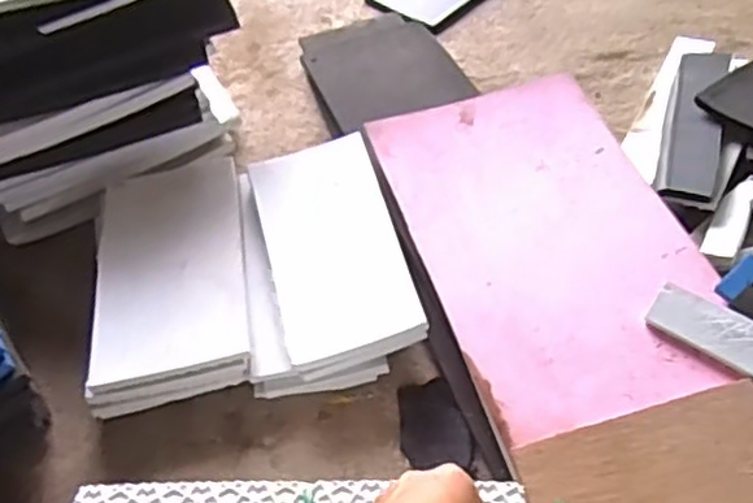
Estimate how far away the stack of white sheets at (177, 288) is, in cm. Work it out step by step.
Endpoints: (167, 170), (167, 402)
True size ≈ 25.2 cm
Size in pixels = 402 - 170 = 232 px
Focal length ≈ 810 px
Distance from the camera = focal length × true size / size in pixels = 810 × 25.2 / 232 = 88.0 cm
